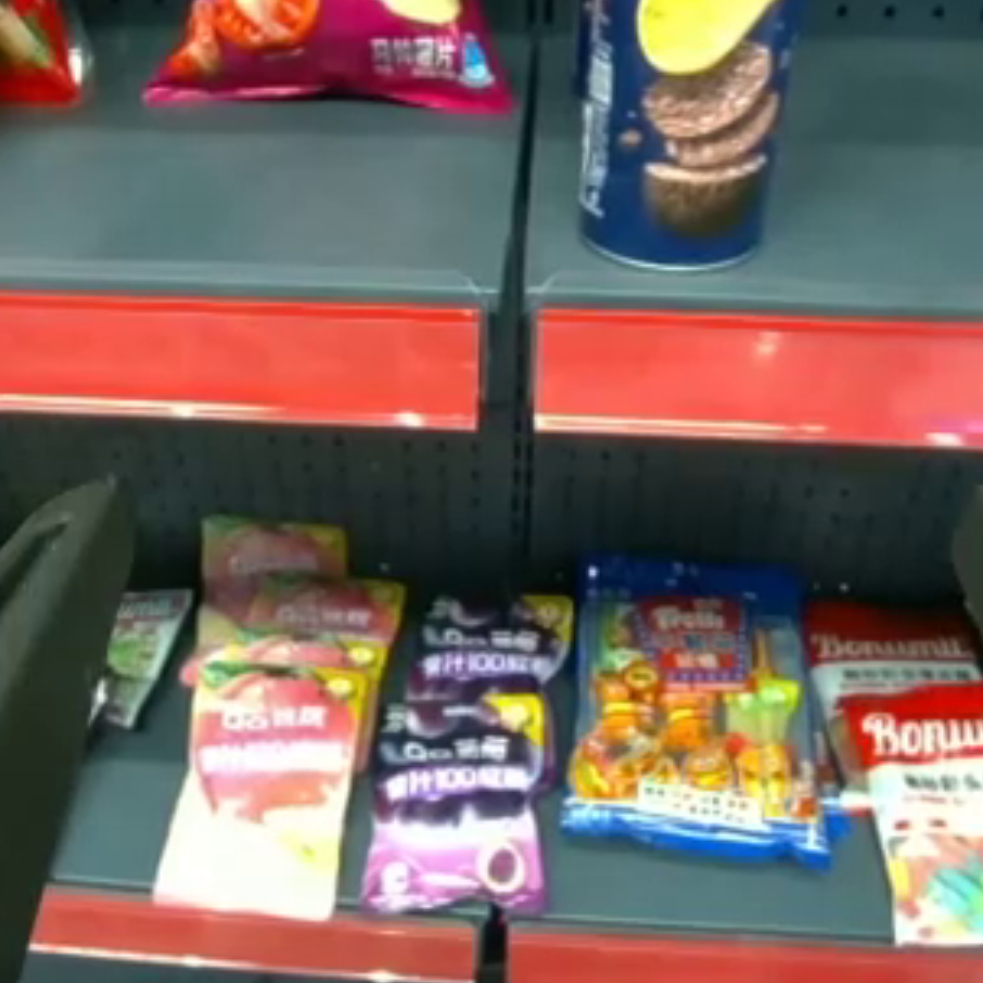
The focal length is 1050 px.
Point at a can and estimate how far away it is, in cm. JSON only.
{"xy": [691, 30], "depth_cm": 31.1}
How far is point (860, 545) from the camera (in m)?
0.796
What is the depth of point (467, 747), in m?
0.701
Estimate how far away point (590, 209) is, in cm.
37.1
